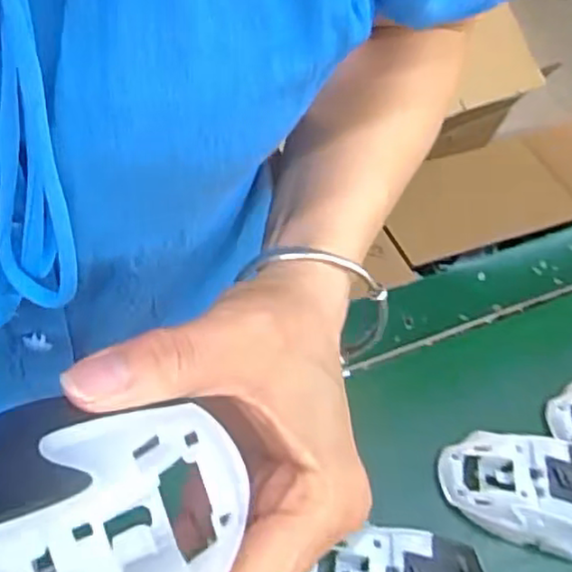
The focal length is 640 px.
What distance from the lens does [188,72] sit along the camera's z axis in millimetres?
156

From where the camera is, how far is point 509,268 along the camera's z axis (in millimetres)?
598

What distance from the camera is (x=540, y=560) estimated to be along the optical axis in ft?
1.577

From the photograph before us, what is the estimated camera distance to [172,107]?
16.2 cm

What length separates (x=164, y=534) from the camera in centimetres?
16.7

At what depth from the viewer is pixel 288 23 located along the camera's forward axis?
0.541ft

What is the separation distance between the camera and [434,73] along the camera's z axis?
31.0 centimetres

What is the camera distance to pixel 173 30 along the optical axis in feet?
0.489

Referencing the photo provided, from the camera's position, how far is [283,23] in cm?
16.4

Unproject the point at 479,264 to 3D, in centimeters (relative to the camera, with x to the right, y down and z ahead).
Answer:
(16.0, -2.6, 59.6)
